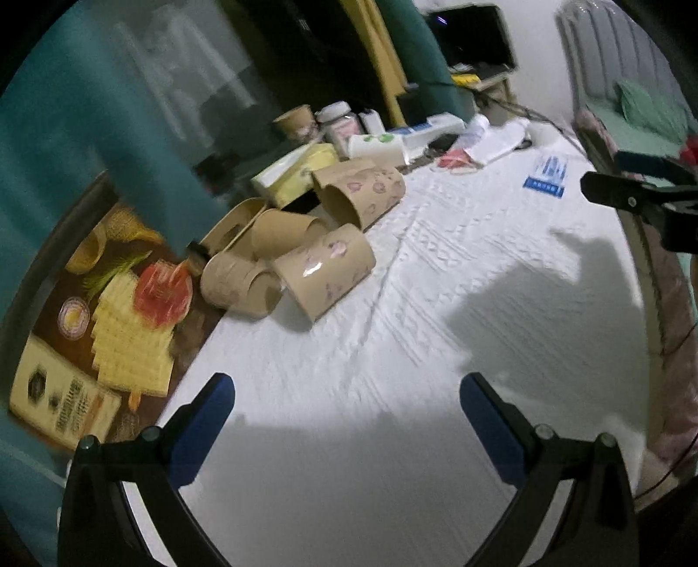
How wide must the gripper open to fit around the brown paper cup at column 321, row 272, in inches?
I'd put it at 2.2 in.
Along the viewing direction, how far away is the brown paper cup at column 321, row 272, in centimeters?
The depth is 23.0 cm.
